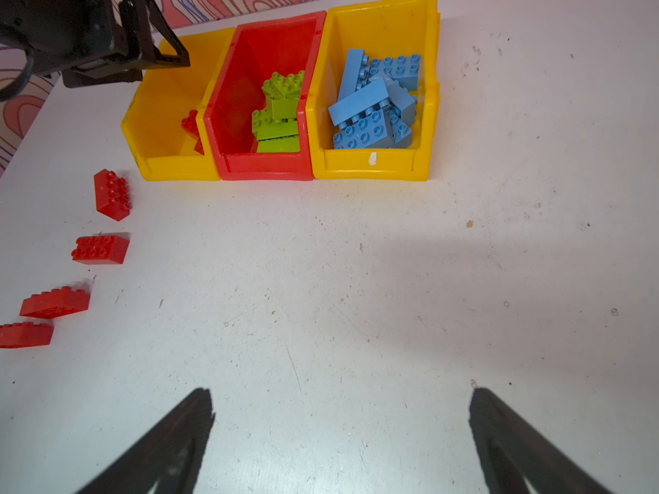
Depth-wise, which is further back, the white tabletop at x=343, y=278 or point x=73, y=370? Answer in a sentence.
Of the pair the white tabletop at x=343, y=278 and point x=73, y=370, the one farther out is point x=73, y=370.
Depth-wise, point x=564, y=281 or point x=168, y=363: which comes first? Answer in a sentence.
For point x=564, y=281 versus point x=168, y=363, closer to the camera is point x=564, y=281.
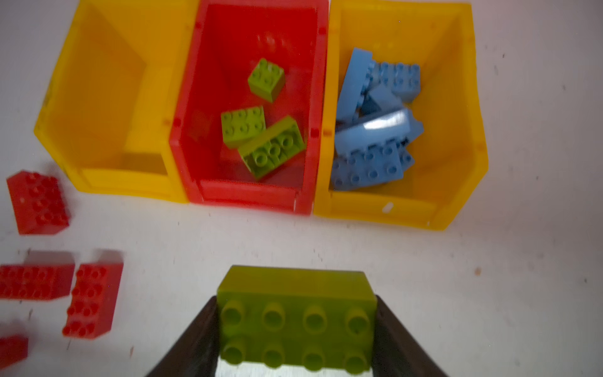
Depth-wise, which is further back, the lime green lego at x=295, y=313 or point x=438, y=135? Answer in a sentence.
Of the pair the lime green lego at x=295, y=313 and point x=438, y=135, the one farther out is point x=438, y=135.
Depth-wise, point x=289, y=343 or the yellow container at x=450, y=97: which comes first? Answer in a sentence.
For point x=289, y=343 versus the yellow container at x=450, y=97, closer to the camera is point x=289, y=343.
